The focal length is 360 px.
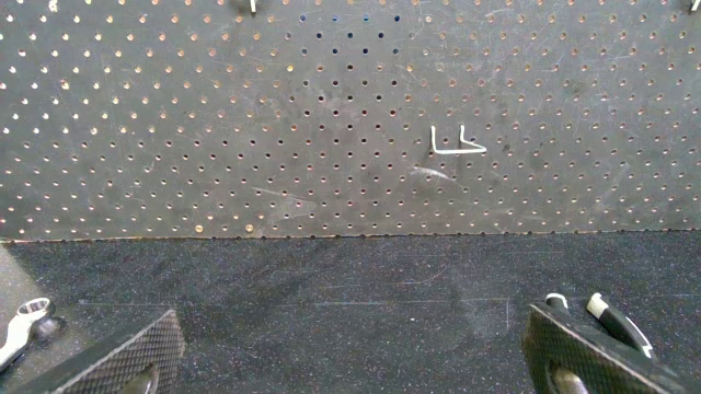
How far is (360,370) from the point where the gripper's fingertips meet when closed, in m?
0.177

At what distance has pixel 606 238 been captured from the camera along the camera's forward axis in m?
0.370

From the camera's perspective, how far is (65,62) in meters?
0.303

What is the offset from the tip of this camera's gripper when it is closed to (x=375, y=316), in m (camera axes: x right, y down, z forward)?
(0.026, 0.061, 0.193)

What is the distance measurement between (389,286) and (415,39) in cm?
21.4

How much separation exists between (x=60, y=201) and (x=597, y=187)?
1.792ft

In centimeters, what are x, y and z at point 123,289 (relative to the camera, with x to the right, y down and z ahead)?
(-19.8, 8.2, 31.7)

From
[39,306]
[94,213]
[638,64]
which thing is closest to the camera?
[39,306]

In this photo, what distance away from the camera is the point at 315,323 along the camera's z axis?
0.285 m

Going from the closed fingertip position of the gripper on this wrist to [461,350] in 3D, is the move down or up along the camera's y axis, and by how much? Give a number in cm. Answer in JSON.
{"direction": "down", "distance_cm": 7.8}

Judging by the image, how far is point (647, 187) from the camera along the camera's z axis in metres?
0.358

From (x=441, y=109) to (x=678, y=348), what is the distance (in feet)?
0.836

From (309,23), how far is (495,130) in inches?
7.59

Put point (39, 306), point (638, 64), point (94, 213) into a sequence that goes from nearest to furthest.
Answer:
point (39, 306) → point (638, 64) → point (94, 213)

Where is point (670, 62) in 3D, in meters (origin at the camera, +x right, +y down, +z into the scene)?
(0.285, -0.117, 0.306)

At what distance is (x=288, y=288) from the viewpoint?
318 millimetres

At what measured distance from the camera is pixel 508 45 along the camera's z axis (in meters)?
0.299

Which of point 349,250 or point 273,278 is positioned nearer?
point 273,278

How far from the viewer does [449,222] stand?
14.70 inches

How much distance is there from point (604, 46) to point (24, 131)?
524mm

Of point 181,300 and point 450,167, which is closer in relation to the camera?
point 181,300

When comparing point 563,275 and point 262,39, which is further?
point 563,275

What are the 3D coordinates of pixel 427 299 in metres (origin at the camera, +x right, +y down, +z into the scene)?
(0.073, 0.087, 0.305)

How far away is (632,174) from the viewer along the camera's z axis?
0.351 metres

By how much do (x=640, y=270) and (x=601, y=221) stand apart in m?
0.064

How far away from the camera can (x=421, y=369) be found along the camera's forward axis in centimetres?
25.0

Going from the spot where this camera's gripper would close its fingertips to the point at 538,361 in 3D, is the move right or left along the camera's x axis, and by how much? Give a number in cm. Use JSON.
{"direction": "right", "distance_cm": 4.6}
